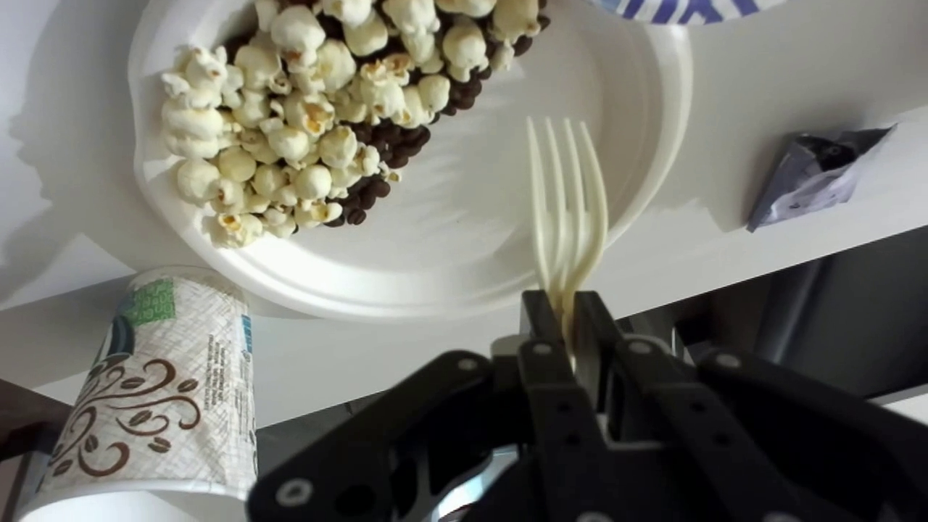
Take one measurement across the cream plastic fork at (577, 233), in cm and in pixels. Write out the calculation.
Physical size ~ 2.3 cm
Endpoints: (533, 236), (606, 232)
Size in the image = sqrt((606 - 533)**2 + (236 - 232)**2) = 73 px
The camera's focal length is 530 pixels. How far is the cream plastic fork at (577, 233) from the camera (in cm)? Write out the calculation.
Depth = focal length * physical size / size in the image = 530 * 2.3 / 73 = 16.7 cm
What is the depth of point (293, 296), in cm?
26.7
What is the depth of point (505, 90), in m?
0.219
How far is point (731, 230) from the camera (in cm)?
32.7
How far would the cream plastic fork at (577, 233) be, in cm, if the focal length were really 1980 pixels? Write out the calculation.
Depth = focal length * physical size / size in the image = 1980 * 2.3 / 73 = 62.4 cm
